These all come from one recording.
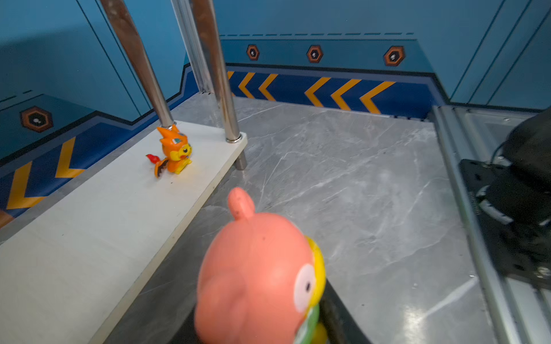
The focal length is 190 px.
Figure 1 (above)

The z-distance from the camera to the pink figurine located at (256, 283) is fifty-three millimetres.
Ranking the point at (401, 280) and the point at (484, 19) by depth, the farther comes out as the point at (484, 19).
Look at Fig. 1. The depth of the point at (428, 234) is two hundred eighty-two millimetres.
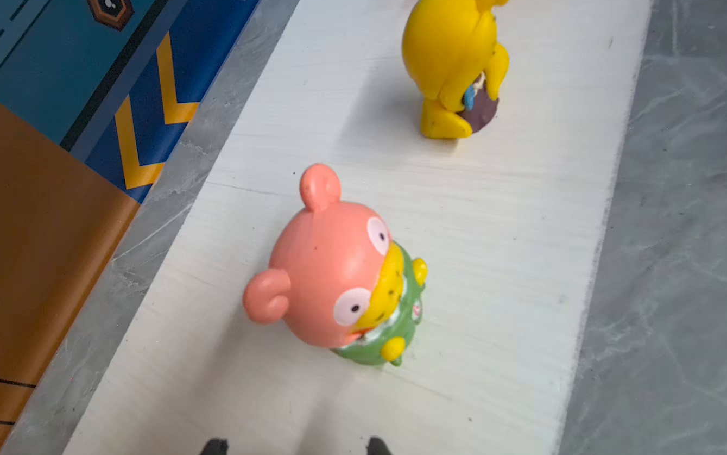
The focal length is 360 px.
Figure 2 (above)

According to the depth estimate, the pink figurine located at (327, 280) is ninety-eight millimetres from the camera.
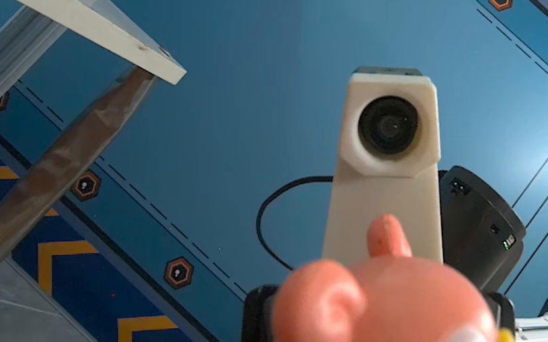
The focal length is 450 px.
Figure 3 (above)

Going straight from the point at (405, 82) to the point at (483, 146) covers six hundred twenty-five millimetres.
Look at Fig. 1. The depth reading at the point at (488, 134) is four hundred twenty-one millimetres.
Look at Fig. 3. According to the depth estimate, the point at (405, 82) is one hundred forty-eight millimetres from the camera.
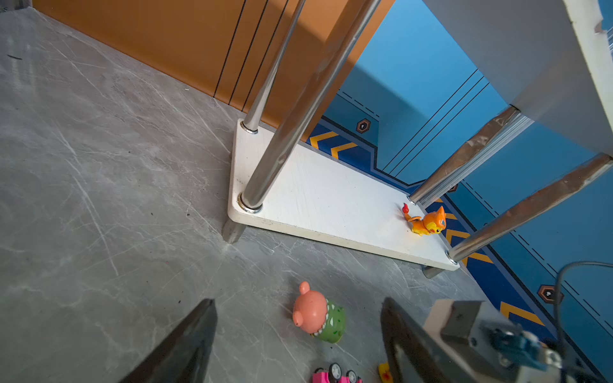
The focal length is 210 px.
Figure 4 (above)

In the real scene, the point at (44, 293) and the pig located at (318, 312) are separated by two hundred thirty-three millimetres, point to point.
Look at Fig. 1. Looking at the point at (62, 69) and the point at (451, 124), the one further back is the point at (451, 124).
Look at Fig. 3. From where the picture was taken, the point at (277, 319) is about sixty-eight millimetres away.
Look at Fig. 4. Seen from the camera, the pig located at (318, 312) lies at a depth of two hundred thirty-six millimetres.
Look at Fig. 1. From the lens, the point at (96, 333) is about one hundred sixty-six millimetres away.
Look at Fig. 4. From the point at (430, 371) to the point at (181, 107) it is four hundred seventy-four millimetres.
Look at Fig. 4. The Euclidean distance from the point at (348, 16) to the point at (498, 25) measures two hundred six millimetres.
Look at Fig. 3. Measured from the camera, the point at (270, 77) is seven hundred seventy millimetres away.
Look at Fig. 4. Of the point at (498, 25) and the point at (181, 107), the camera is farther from the point at (181, 107).
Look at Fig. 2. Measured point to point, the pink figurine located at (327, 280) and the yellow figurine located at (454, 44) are ninety millimetres apart.
